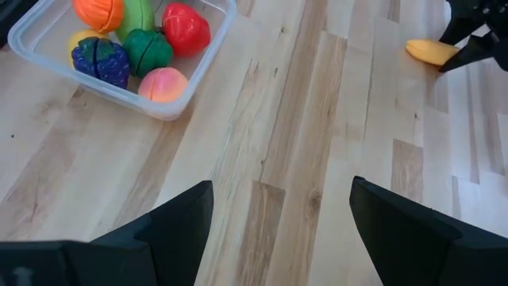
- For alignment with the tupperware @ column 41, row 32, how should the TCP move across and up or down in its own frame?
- In the plane perpendicular to the gripper's axis, the tool must move to align with the tupperware @ column 41, row 32 by 218 mm left and 75 mm up.
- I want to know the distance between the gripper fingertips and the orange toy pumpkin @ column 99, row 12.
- Measured at the fingertips, my distance to the orange toy pumpkin @ column 99, row 12 is 269 mm.
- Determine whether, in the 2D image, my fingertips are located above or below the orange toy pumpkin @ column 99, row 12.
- The fingertips appear below the orange toy pumpkin @ column 99, row 12 in the 2D image.
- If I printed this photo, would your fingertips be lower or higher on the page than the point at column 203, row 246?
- The fingertips are higher in the photo.
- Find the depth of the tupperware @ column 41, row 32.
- The tupperware @ column 41, row 32 sits 246 mm from the camera.
